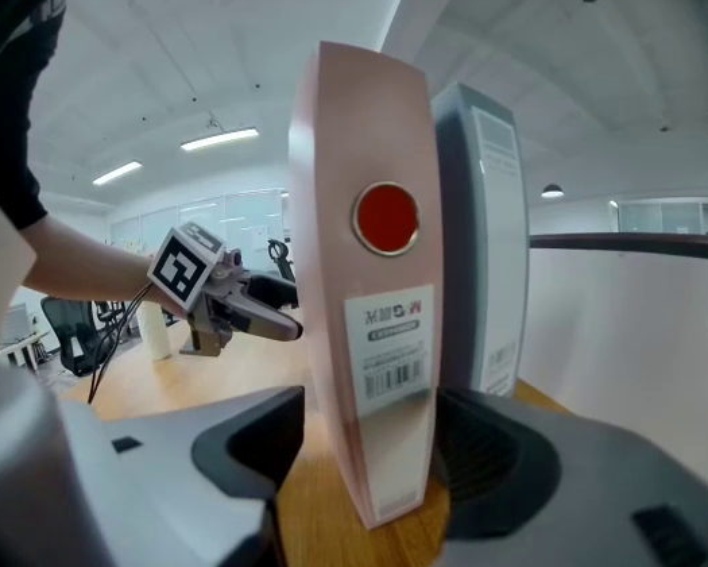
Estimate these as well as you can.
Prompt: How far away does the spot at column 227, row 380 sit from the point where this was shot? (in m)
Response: 0.358 m.

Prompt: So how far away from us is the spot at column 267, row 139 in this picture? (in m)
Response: 3.413 m.

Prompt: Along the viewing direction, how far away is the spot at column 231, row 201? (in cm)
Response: 357.9 cm.

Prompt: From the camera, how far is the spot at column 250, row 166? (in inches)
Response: 138.2 in.

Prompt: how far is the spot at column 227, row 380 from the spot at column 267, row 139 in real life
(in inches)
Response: 179.7 in.

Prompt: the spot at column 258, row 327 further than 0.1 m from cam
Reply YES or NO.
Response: YES.

